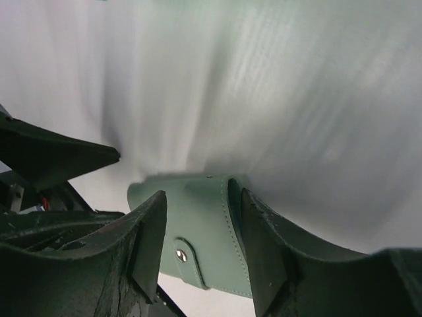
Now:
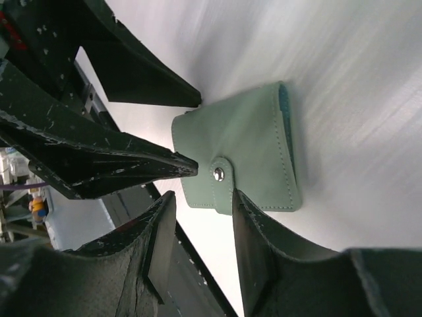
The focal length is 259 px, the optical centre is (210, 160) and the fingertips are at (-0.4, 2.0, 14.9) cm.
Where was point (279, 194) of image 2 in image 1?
[239, 280]
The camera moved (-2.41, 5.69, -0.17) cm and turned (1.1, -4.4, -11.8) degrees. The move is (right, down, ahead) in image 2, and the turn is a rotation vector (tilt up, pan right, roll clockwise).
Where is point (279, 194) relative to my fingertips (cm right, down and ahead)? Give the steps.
Same point in image 1: (239, 280)
Lens distortion: small
With the camera's turn undone = (239, 280) rotated by (-1.1, 4.4, 11.8) degrees = (233, 293)
Parallax in y = 293 - 194 = 99 px
Pixels from centre = 293 - 160 = 133 px
Depth = (focal length × move down - pixels from centre × move ahead) / parallax = (259 × 5.69 - 133 × (-0.17)) / 99 = (1473.71 - (-22.61)) / 99 = 1496.32 / 99 = 15.1 cm
Right of the camera = (x - centre x) × depth / focal length = (279 - 210) × 15.1 / 259 = 4.0 cm
Down from the camera = (y - centre y) × depth / focal length = (194 - 160) × 15.1 / 259 = 2.0 cm
Offset = (right, down, depth) - fingertips = (4.0, 2.0, 15.1) - (-0.4, 2.0, 14.9) = (4.4, 0.0, 0.2) cm
Is that point where the fingertips would close? maybe
